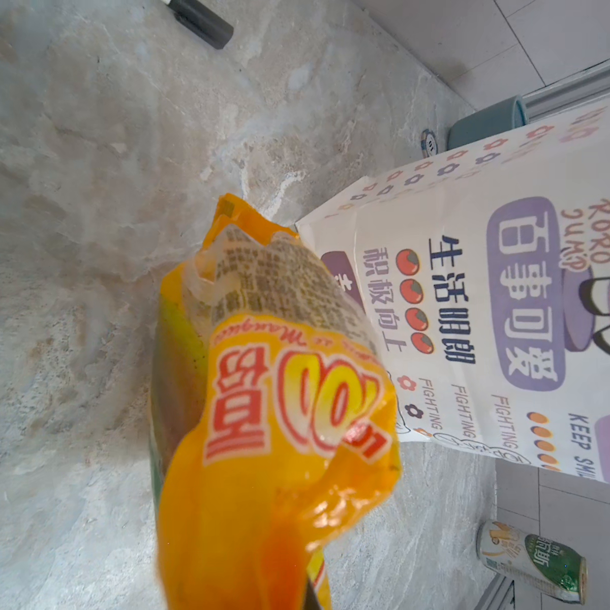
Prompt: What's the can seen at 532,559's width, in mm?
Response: 61 mm

